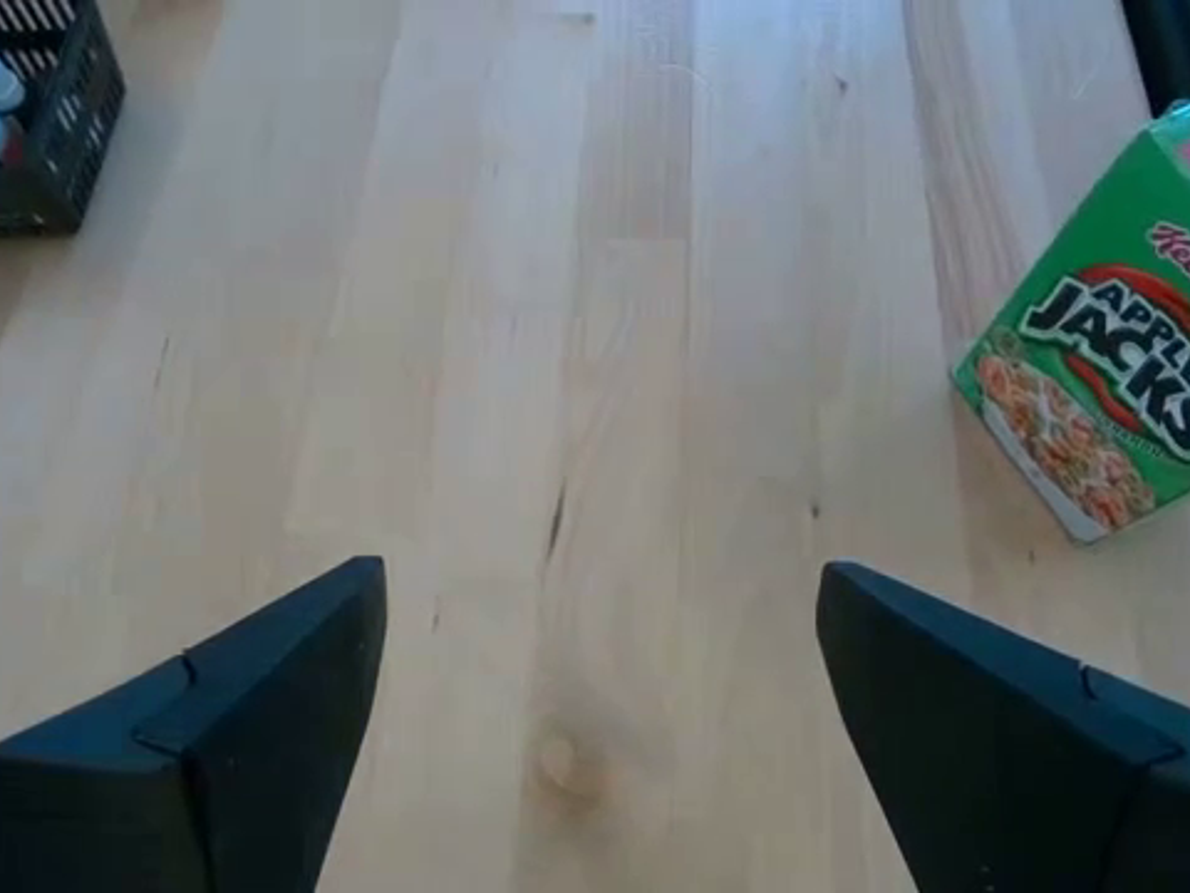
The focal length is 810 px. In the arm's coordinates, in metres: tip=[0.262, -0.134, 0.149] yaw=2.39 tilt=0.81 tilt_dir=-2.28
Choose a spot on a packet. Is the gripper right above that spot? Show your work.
Packet: at (1139, 400)
Spot straight below the gripper: (580, 738)
Error right in the image ≈ 0.152 m
Error up in the image ≈ 0.078 m
Image right, in the arm's axes = (cos(yaw), sin(yaw)) = (cos(2.39), sin(2.39)) = (-0.731, 0.683)
Image up, in the arm's axes = (-sin(yaw), cos(yaw)) = (-0.683, -0.731)
Move = error right × image right + error up × image up = 0.152 × (-0.731, 0.683) + 0.078 × (-0.683, -0.731) = (-0.164, 0.047) m
New position = tip + move = (0.262, -0.134) + (-0.164, 0.047) = (0.098, -0.087) m
Length of the move = √((-0.164)² + 0.047²) = 0.171 m
Lined up (within 0.02 m)? 0.171 ≥ 0.02, so no
